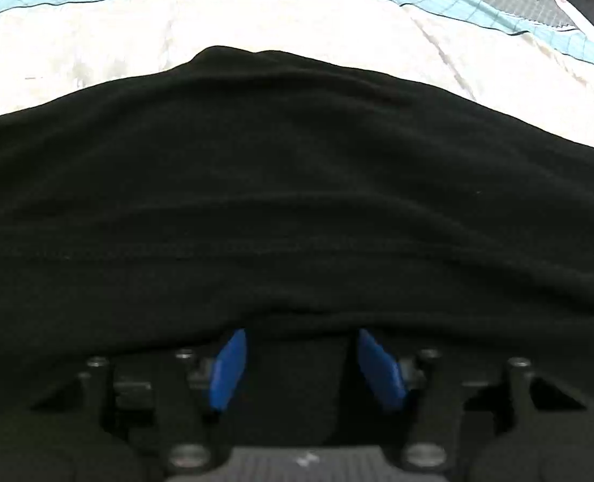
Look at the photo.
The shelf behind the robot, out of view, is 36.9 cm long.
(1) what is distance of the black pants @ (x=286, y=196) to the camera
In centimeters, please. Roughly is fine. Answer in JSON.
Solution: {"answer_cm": 17}
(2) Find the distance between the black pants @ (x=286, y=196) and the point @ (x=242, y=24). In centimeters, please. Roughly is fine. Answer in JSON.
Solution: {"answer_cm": 18}
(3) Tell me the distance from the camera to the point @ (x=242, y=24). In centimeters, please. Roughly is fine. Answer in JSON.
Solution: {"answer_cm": 27}
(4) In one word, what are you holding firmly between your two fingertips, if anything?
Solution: Nothing
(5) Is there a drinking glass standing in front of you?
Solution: No, there isn't.
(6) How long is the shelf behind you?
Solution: 36.9 cm
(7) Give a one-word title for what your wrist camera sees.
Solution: Fabric
